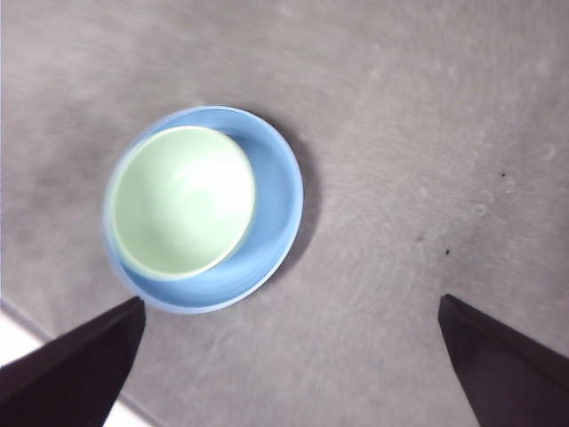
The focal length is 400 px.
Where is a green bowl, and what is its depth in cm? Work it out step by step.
Location: (180, 206)
Opposite edges: (109, 214), (254, 190)
Size in pixels = sqrt((254 - 109)^2 + (214 - 190)^2) = 147 px
True size: about 13.3 cm
Distance from the camera = focal length * true size / size in pixels = 400 * 13.3 / 147 = 36.2 cm
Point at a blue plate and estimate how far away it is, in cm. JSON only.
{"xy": [220, 286], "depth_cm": 36.6}
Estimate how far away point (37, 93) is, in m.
0.49
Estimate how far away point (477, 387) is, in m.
0.10
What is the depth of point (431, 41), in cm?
38.4
